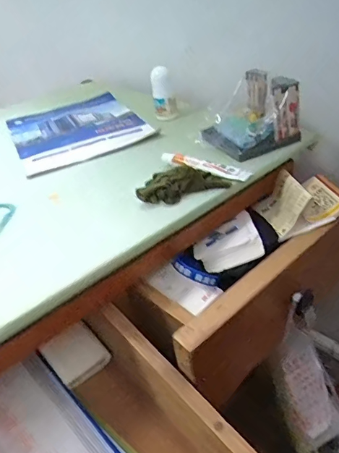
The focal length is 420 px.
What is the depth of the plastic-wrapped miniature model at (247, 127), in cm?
57.2
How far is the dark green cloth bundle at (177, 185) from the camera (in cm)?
49.2
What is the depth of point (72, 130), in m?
0.722
